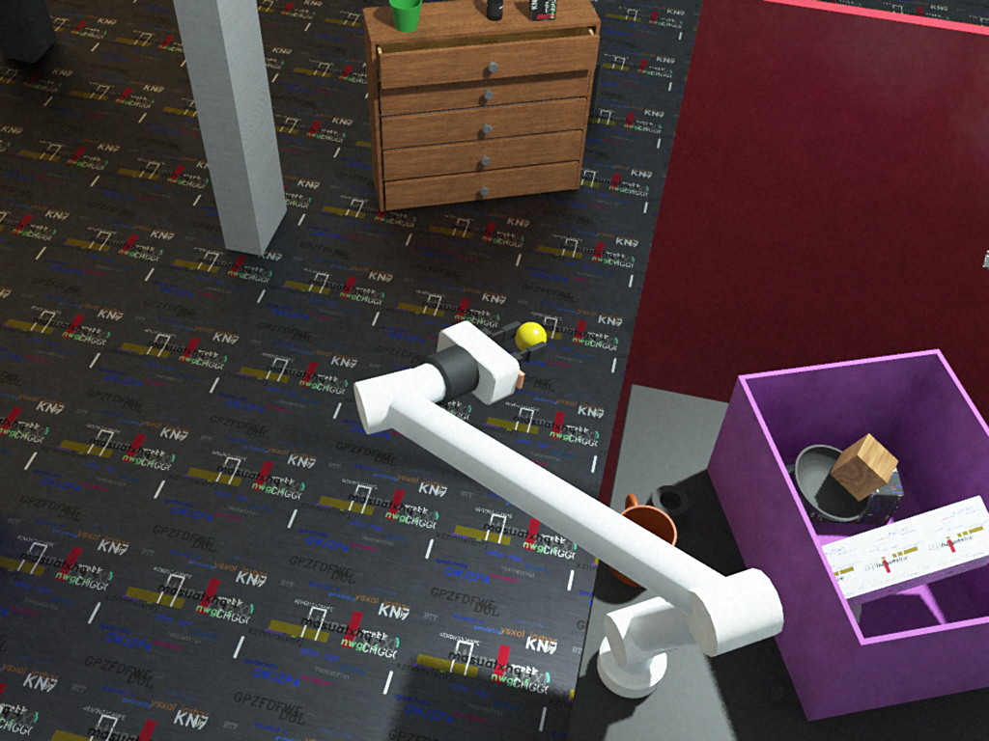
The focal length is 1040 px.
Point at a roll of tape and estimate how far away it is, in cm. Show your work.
Pixel: (672, 495)
Edges: (655, 490), (686, 512)
Size in pixels = √((686 − 655)² + (512 − 490)²) = 38 px
Physical size ≈ 5.4 cm
Depth = focal length × physical size ÷ size in pixels = 1040 × 5.4 ÷ 38 = 147.8 cm
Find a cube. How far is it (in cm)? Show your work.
Pixel: (863, 467)
Edges: (845, 488), (883, 448)
Size in pixels = √((883 − 845)² + (488 − 448)²) = 55 px
Physical size ≈ 7.1 cm
Depth = focal length × physical size ÷ size in pixels = 1040 × 7.1 ÷ 55 = 134.3 cm
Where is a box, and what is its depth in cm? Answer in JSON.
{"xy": [911, 552], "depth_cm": 124.0}
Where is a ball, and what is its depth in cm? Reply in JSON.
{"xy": [529, 335], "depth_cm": 141.1}
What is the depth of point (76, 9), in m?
3.891
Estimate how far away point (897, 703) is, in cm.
135.3
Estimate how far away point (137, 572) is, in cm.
238.6
